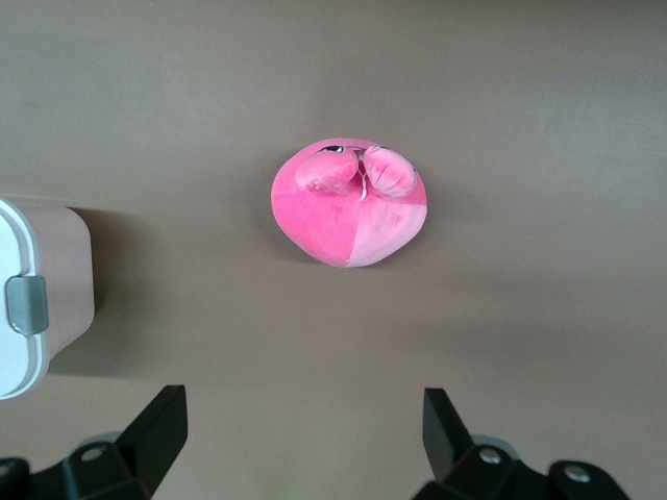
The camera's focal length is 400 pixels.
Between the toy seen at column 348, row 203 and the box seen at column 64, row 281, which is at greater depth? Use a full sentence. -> Depth comparison of the toy seen at column 348, row 203 and the box seen at column 64, row 281: the farther is the box.
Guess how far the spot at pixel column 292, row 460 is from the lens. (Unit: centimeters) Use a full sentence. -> Relative to the camera, the spot at pixel column 292, row 460 sits at a depth of 62.8 centimeters.
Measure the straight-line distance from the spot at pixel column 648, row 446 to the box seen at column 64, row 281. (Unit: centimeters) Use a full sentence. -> A string stretched from the spot at pixel column 648, row 446 to the box seen at column 64, row 281 would measure 85.3 centimeters.
